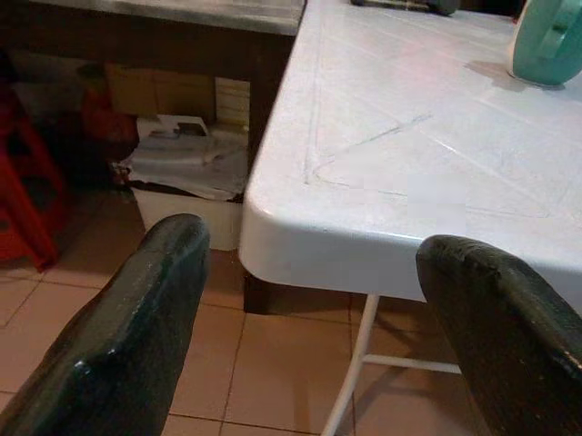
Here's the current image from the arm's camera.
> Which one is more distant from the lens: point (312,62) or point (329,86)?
Point (312,62) is the farther one.
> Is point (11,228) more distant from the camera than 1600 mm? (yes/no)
No.
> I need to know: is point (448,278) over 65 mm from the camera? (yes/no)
Yes.
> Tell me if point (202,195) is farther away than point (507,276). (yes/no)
Yes.
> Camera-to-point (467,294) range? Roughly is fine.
I'd estimate 80 mm.
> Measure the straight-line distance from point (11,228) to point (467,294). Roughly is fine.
Best guess: 1103 mm.
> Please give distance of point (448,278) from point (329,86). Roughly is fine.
~238 mm
